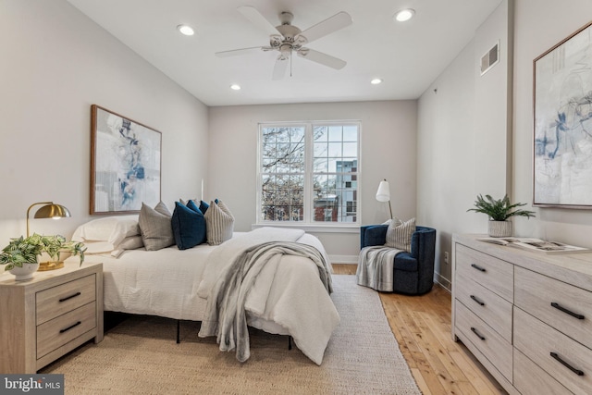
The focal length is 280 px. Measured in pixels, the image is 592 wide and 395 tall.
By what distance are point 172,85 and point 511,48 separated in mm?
3725

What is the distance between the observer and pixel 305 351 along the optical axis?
185 centimetres

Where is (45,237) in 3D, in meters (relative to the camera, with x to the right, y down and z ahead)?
(-1.60, 0.25, 1.80)

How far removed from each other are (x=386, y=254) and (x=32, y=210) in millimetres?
3301

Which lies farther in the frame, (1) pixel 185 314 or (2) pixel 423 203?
(2) pixel 423 203

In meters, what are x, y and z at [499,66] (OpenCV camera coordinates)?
(1.64, -1.06, 2.27)

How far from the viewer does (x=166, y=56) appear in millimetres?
3158

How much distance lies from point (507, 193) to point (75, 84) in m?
3.62

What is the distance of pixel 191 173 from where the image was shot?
4367mm

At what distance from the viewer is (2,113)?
6.00ft

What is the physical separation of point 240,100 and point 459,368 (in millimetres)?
4339

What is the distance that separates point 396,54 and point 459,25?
2.11 ft

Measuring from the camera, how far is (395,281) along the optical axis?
129 inches

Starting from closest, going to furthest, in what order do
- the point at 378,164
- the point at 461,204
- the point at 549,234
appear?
1. the point at 549,234
2. the point at 461,204
3. the point at 378,164

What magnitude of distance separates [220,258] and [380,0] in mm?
2372

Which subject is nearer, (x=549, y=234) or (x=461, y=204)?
(x=549, y=234)

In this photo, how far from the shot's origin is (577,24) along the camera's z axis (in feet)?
5.21

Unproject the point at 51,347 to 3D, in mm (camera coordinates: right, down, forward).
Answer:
(-1507, 923, 1732)

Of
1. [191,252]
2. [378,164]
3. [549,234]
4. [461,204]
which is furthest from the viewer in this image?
[378,164]

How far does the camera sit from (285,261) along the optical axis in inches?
80.0

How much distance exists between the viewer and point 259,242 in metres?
2.29

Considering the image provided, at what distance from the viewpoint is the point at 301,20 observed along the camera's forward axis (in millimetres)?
2508

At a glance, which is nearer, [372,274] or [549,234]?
[549,234]
